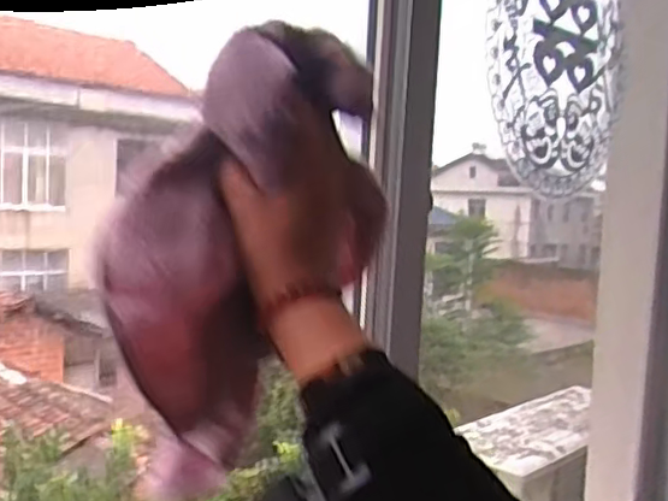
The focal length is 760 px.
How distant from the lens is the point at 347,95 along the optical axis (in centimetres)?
46.0

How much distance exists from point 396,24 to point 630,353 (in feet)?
2.295

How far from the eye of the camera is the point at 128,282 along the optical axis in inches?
15.14

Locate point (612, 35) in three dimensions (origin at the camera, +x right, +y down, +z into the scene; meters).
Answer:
(0.319, -0.247, 0.868)

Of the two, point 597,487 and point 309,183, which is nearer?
point 309,183

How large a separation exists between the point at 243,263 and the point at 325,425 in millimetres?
108

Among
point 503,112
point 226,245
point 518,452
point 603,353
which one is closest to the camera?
point 226,245

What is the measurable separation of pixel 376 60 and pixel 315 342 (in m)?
0.256

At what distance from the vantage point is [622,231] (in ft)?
3.580

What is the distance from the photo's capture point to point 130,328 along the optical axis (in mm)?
376

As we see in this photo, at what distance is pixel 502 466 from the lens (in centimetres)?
150.3

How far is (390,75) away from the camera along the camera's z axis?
1.840ft

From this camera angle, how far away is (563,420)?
1725mm

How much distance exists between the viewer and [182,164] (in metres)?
0.428

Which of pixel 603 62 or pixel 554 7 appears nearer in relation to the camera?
pixel 554 7

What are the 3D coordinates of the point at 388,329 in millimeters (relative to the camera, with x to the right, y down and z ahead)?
(42, 61, 584)

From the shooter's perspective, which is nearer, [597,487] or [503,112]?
[503,112]

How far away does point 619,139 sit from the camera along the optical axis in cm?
105.8

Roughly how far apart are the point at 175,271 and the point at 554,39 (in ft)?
1.808

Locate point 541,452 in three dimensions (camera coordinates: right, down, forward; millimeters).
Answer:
(440, 429, 1599)

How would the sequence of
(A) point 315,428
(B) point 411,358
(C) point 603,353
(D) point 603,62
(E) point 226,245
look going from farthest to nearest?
(C) point 603,353
(D) point 603,62
(B) point 411,358
(E) point 226,245
(A) point 315,428

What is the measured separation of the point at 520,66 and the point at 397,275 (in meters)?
0.296

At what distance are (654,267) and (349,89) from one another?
0.740 meters
